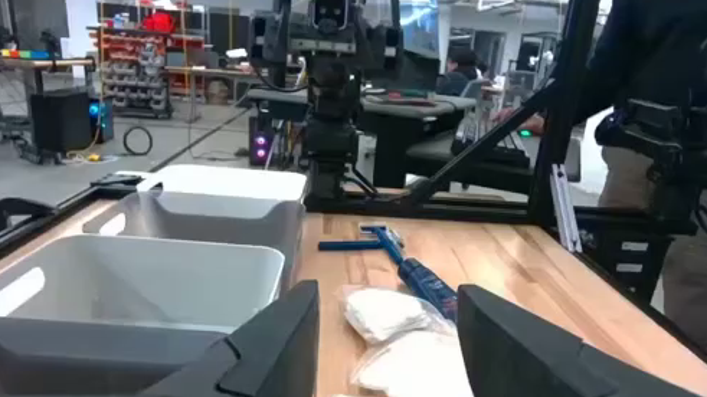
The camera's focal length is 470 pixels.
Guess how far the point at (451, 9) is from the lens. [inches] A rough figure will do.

143

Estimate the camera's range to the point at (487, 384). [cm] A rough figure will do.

9

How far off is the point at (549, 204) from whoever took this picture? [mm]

781

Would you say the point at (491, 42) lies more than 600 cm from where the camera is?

No.

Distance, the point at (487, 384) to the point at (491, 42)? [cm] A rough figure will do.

398

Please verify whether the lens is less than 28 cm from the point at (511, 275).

No.

